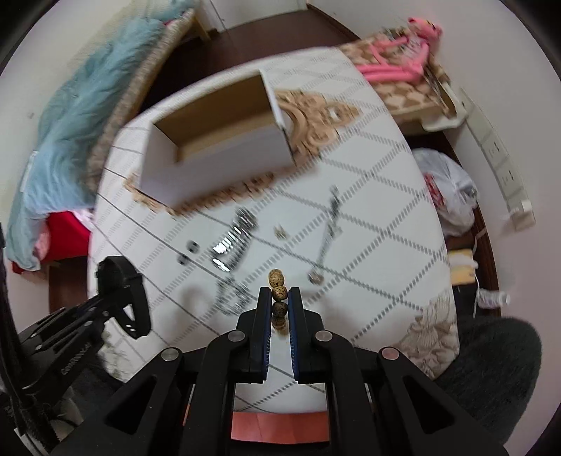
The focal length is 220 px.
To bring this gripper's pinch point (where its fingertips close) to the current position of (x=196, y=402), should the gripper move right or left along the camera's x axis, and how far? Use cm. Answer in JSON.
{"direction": "left", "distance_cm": 2.3}

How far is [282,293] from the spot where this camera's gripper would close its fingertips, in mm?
13

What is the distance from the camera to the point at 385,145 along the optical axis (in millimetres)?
223

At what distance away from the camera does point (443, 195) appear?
42.7 cm

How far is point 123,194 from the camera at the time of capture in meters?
0.32

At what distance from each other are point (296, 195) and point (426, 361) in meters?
0.23

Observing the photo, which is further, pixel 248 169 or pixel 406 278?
pixel 248 169

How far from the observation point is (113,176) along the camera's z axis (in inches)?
13.67

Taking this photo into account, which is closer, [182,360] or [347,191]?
[182,360]

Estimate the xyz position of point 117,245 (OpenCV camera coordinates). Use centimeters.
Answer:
(-27.3, 1.1, 29.1)

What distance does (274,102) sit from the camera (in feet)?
0.62

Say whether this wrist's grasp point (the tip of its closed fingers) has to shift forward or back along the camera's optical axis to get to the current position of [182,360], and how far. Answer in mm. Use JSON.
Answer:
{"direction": "back", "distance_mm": 69}

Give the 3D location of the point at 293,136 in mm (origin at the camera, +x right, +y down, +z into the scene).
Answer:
(19, -130, 255)

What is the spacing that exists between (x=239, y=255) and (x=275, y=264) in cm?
4.2

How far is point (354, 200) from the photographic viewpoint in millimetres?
217

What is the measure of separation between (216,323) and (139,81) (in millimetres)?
947

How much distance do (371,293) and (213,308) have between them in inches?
6.59

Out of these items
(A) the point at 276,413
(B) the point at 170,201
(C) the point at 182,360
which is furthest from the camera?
(B) the point at 170,201

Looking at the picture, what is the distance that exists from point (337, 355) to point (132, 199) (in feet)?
1.25

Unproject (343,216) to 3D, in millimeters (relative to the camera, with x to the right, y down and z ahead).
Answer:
(66, -23, 216)

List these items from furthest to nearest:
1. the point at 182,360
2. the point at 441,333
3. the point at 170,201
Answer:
1. the point at 170,201
2. the point at 441,333
3. the point at 182,360

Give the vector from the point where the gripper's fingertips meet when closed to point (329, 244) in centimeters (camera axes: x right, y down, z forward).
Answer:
(4.9, -3.1, 8.3)

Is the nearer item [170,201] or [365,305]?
[365,305]

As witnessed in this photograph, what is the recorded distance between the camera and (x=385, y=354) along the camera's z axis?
61 mm

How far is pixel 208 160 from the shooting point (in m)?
0.20

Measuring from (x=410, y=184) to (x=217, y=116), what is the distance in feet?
0.90

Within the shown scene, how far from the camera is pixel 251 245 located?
0.23 meters
